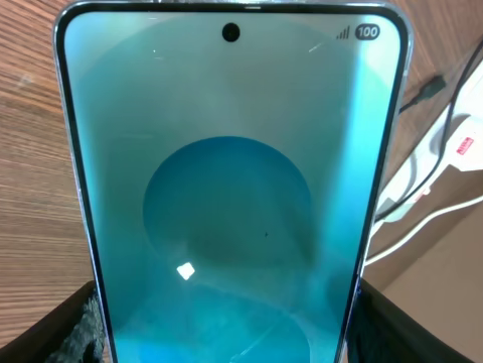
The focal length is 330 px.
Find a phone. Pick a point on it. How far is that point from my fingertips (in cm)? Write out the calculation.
Where the fingertips would meet: at (221, 298), depth ≈ 9.5 cm
Phone: at (229, 97), depth ≈ 6.9 cm
Ahead = object depth − fingertip depth = 6.9 − 9.5 = -2.6 cm
Right of the fingertips ≈ 0.2 cm
Down from the fingertips ≈ -5.2 cm
Distance = √(ahead² + right² + down²) = √((-2.6)² + 0.2² + (-5.2)²) = 5.8 cm
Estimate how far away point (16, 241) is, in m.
0.184
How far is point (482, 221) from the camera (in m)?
0.673
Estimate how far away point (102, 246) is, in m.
0.080
